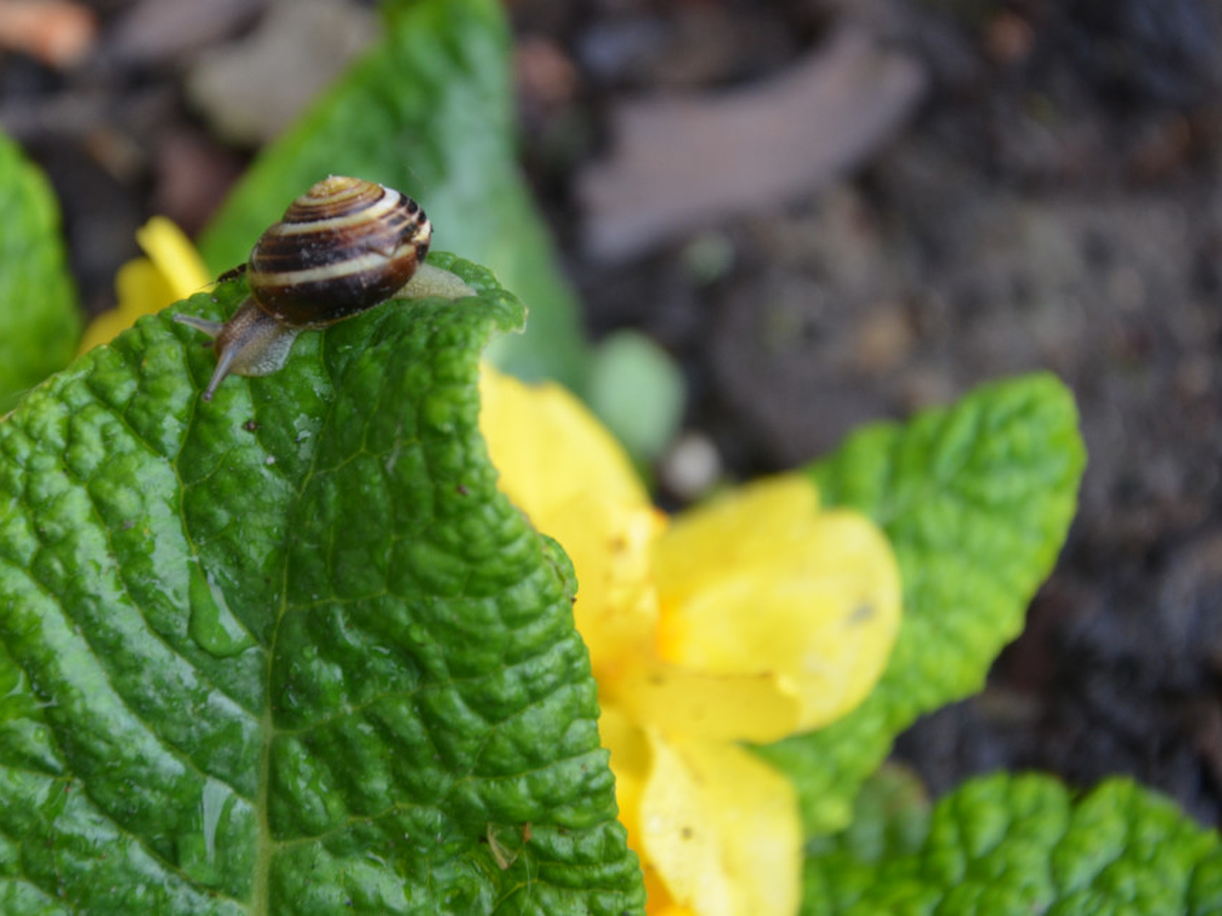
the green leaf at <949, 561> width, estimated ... 1 inch
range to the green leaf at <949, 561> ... 8 inches
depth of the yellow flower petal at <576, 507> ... 7 inches
